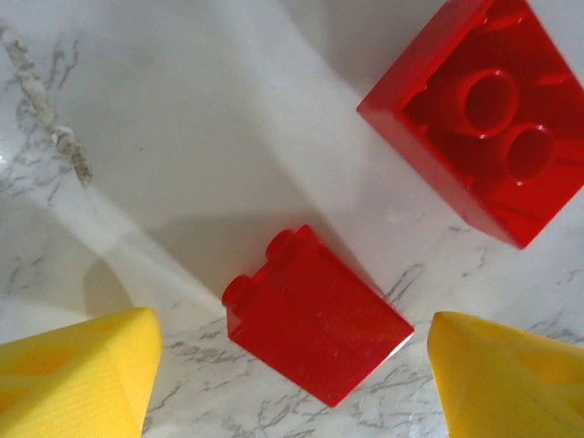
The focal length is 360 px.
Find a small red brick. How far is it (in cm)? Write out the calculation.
Location: (315, 324)
Opposite edges: (267, 364), (355, 273)
Apparent size = sqrt((355 - 267)**2 + (364 - 273)**2) = 127 px
Actual size ~ 3.2 cm
Distance from the camera = focal length * actual size / apparent size = 360 * 3.2 / 127 = 9.1 cm
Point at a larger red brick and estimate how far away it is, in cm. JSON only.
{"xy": [484, 109], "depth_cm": 7.4}
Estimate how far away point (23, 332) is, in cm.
8.8
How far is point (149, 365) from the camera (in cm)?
9.0
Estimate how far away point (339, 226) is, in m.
0.097
